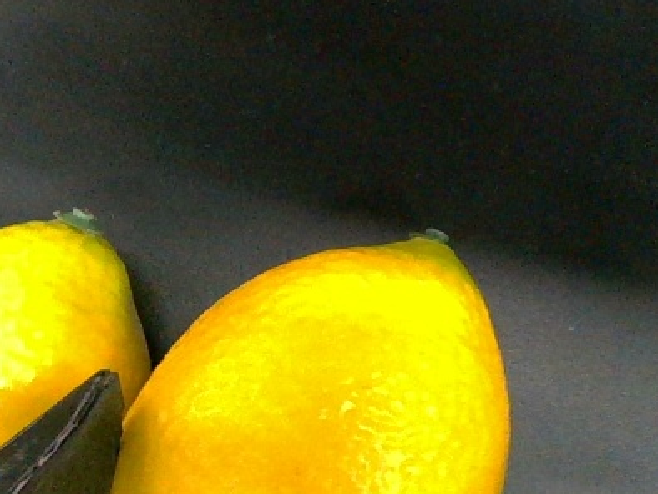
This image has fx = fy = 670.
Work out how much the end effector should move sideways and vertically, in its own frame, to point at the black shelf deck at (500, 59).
Right 3.0 cm, then up 3.2 cm.
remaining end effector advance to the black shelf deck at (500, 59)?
~7.5 cm.
